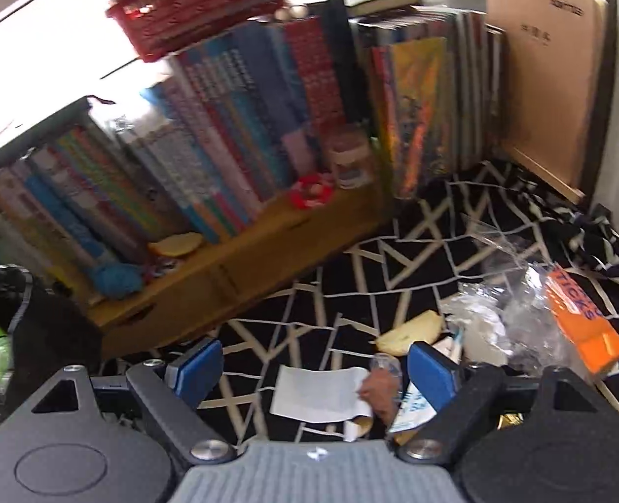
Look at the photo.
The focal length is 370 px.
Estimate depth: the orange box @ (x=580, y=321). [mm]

It's roughly 216 mm from the lens.

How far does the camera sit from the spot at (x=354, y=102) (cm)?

About 43 cm.

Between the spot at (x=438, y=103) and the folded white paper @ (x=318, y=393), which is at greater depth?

The spot at (x=438, y=103) is further.

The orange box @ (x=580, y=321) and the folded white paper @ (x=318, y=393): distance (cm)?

roughly 25 cm

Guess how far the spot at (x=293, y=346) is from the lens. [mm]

406 mm from the camera.

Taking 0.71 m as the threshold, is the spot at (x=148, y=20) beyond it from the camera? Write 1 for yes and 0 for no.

0

